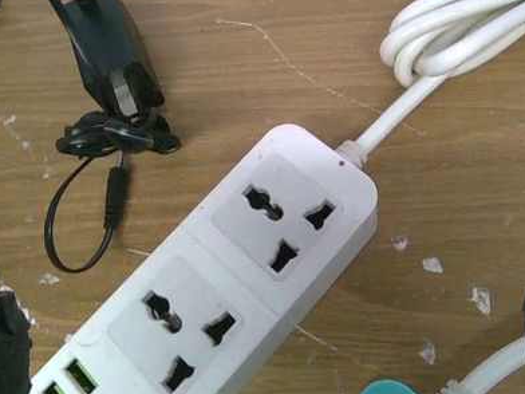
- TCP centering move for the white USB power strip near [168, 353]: left 3.5 centimeters; down 6.2 centimeters
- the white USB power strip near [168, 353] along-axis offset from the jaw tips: 4.8 centimeters
